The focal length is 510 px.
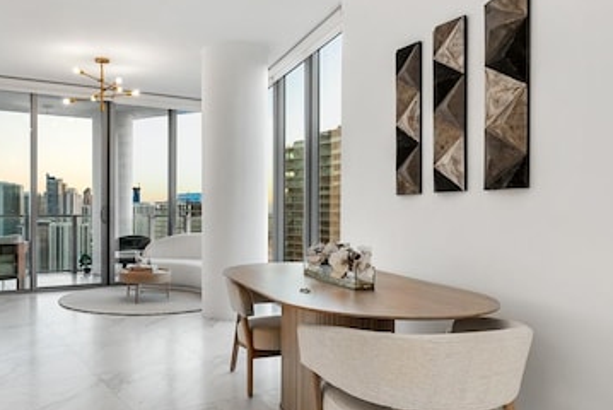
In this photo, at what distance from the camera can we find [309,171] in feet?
17.3

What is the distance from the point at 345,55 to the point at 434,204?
1.51 meters

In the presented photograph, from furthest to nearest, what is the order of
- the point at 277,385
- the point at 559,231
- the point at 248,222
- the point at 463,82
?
the point at 248,222, the point at 277,385, the point at 463,82, the point at 559,231

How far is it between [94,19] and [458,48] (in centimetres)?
300

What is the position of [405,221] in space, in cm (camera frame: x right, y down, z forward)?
(57, 10, 323)

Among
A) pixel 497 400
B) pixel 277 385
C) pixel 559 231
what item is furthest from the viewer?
pixel 277 385

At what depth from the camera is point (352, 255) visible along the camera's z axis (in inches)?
103

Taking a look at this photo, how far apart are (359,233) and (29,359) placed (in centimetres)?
254

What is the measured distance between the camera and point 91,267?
22.1 ft

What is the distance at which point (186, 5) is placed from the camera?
400 centimetres

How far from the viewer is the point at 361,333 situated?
170cm

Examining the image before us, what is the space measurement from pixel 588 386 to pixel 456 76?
1508mm

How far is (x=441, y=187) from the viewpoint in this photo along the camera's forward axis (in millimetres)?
2876

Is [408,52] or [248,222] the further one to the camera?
[248,222]

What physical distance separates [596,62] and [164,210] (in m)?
5.98

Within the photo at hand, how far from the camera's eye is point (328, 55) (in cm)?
495

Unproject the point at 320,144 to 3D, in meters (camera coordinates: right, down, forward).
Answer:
(0.10, -0.59, 5.11)

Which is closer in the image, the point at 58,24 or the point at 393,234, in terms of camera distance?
the point at 393,234

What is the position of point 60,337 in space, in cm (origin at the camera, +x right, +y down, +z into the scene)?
(-208, 113, 400)

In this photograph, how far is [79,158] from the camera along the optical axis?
6.52 m

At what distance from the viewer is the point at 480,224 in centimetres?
265

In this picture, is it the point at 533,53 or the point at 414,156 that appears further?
the point at 414,156

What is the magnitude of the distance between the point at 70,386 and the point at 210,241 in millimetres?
2202
